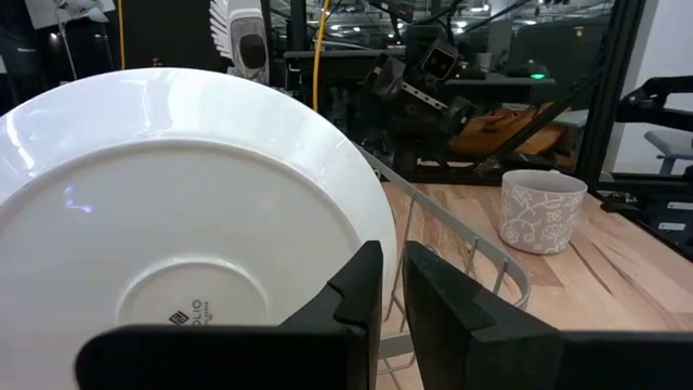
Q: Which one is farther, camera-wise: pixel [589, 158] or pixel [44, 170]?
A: pixel [589, 158]
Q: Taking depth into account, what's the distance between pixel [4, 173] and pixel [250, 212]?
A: 6.7 cm
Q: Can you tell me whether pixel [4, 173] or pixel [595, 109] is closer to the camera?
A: pixel [4, 173]
